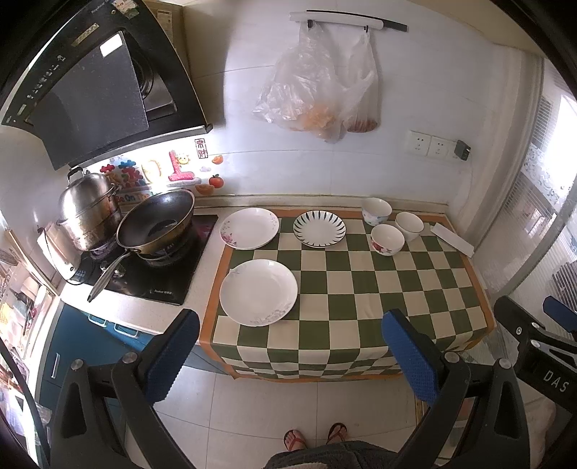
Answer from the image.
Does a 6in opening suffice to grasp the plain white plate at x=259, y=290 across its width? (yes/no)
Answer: no
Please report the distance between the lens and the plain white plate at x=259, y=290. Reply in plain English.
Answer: The image puts the plain white plate at x=259, y=290 at a depth of 24in.
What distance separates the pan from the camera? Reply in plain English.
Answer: From the lens, the pan is about 29in away.
